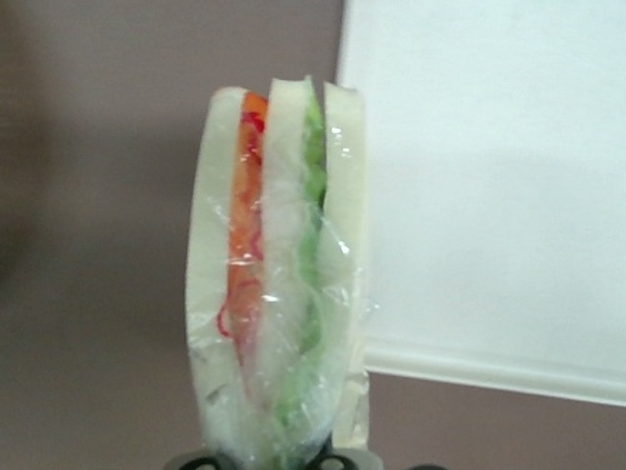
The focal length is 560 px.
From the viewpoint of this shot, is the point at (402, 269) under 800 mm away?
Yes.
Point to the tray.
(583, 157)
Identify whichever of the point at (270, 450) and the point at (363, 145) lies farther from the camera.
The point at (363, 145).
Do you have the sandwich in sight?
Yes.
